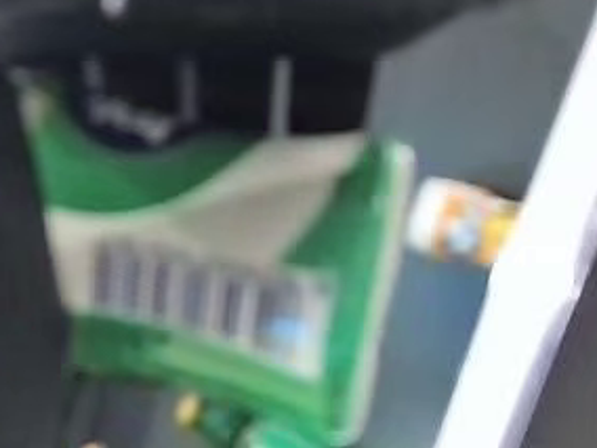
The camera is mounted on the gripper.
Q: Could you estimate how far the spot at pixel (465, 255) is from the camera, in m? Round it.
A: Looks like 0.43 m.
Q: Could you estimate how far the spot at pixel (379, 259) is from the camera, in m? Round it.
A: Looks like 0.09 m.
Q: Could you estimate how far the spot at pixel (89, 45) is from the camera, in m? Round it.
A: Looks like 0.07 m.
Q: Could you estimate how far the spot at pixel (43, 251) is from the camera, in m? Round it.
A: Looks like 0.07 m.
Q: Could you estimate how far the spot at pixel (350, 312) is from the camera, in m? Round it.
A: Looks like 0.09 m.
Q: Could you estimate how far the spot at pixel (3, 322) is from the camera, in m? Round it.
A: Looks like 0.06 m.
